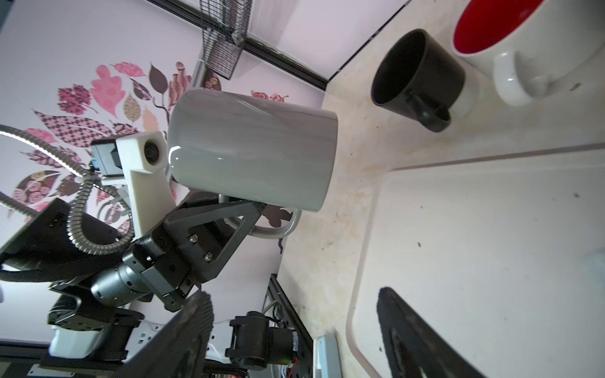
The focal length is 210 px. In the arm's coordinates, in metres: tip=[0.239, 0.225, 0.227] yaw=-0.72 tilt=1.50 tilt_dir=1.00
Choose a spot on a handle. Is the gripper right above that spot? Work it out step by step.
Handle: at (431, 116)
Where the gripper would land: (566, 366)
Error right in the image ~ 0.077 m, after correcting for the viewing angle (in raw pixels, the point is left of the landing spot)
Error up in the image ~ 0.171 m
Image right, in the arm's axes = (cos(yaw), sin(yaw)) = (cos(-0.72), sin(-0.72)) = (0.752, -0.659)
Image up, in the arm's axes = (-sin(yaw), cos(yaw)) = (0.659, 0.752)
Move = error right * image right + error up * image up = 0.077 * (0.752, -0.659) + 0.171 * (0.659, 0.752) = (0.171, 0.078) m
New position = tip + move = (0.239, 0.225) + (0.171, 0.078) = (0.410, 0.303) m
Distance to move = sqrt(0.171**2 + 0.078**2) = 0.188 m
Lined up (within 0.02 m)? 0.188 >= 0.02, so no
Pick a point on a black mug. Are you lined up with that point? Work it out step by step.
Black mug: at (419, 79)
Where the gripper would land: (566, 366)
Error right in the image ~ 0.099 m, after correcting for the viewing angle (in raw pixels, the point is left of the landing spot)
Error up in the image ~ 0.200 m
Image right, in the arm's axes = (cos(yaw), sin(yaw)) = (cos(-0.72), sin(-0.72)) = (0.752, -0.659)
Image up, in the arm's axes = (-sin(yaw), cos(yaw)) = (0.659, 0.752)
Move = error right * image right + error up * image up = 0.099 * (0.752, -0.659) + 0.200 * (0.659, 0.752) = (0.206, 0.085) m
New position = tip + move = (0.239, 0.225) + (0.206, 0.085) = (0.445, 0.310) m
Distance to move = sqrt(0.206**2 + 0.085**2) = 0.223 m
Lined up (within 0.02 m)? 0.223 >= 0.02, so no
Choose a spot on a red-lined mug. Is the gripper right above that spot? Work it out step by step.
Red-lined mug: at (526, 41)
Where the gripper would land: (566, 366)
Error right in the image ~ 0.153 m, after correcting for the viewing angle (in raw pixels, the point is left of the landing spot)
Error up in the image ~ 0.149 m
Image right, in the arm's axes = (cos(yaw), sin(yaw)) = (cos(-0.72), sin(-0.72)) = (0.752, -0.659)
Image up, in the arm's axes = (-sin(yaw), cos(yaw)) = (0.659, 0.752)
Move = error right * image right + error up * image up = 0.153 * (0.752, -0.659) + 0.149 * (0.659, 0.752) = (0.213, 0.011) m
New position = tip + move = (0.239, 0.225) + (0.213, 0.011) = (0.452, 0.236) m
Distance to move = sqrt(0.213**2 + 0.011**2) = 0.213 m
Lined up (within 0.02 m)? 0.213 >= 0.02, so no
